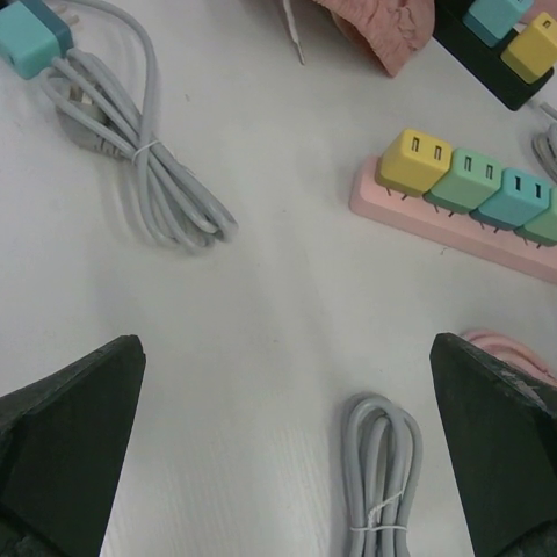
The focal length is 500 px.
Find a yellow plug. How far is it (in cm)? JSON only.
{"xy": [536, 49], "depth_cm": 43.9}
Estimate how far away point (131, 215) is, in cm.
35.8
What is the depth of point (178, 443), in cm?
32.2
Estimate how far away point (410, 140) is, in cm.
35.5
